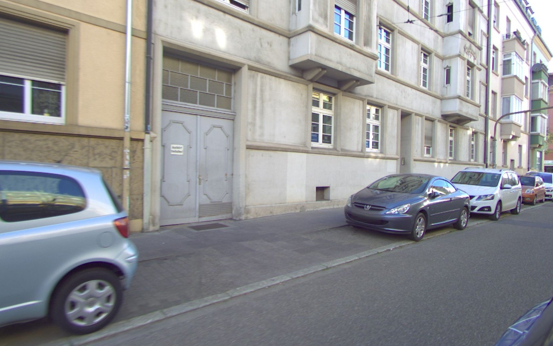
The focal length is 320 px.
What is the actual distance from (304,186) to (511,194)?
301 inches

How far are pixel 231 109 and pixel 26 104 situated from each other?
4.52 metres

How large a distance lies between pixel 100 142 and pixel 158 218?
1.92m

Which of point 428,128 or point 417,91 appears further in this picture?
point 428,128

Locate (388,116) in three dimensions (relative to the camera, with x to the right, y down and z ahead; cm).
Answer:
(476, -231, 1371)

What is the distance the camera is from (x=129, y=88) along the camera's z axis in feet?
20.8

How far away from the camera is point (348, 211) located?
24.1ft

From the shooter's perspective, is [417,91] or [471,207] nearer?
[471,207]

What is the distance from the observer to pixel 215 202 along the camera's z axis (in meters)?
8.27

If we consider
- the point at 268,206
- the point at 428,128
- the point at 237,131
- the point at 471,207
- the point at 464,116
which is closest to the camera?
the point at 237,131

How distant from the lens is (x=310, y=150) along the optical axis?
10238 mm

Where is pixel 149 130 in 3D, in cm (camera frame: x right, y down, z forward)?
(-272, -89, 671)

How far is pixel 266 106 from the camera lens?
900 centimetres

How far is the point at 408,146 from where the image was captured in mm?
15355

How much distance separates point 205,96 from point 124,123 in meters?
2.30

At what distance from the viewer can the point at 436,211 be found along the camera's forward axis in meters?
7.73

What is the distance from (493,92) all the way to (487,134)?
3.22 m

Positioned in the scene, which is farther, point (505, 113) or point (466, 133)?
point (505, 113)

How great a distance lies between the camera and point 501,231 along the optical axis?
27.4 feet

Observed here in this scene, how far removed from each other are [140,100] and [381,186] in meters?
5.98

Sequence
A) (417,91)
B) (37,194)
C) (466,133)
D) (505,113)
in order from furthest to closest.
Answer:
(505,113) > (466,133) > (417,91) > (37,194)

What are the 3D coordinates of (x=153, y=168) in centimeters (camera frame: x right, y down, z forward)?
(-268, -10, 680)

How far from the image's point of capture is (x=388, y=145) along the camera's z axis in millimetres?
13752
